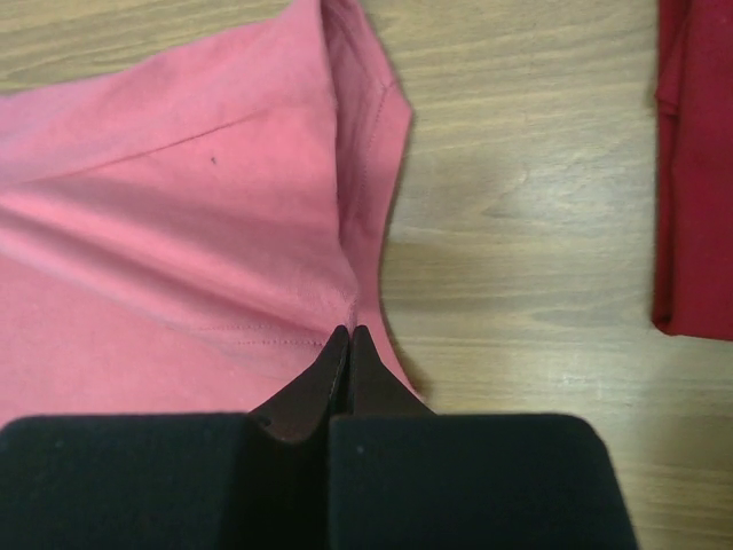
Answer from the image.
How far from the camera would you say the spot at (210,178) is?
The depth is 0.268 meters.
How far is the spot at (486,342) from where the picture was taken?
The depth is 0.257 meters.
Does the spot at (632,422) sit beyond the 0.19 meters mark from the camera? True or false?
True
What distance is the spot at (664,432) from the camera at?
Roughly 0.242 meters.
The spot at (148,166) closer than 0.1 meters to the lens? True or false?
False
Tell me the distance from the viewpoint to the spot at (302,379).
The camera is 0.097 meters from the spot at (302,379).
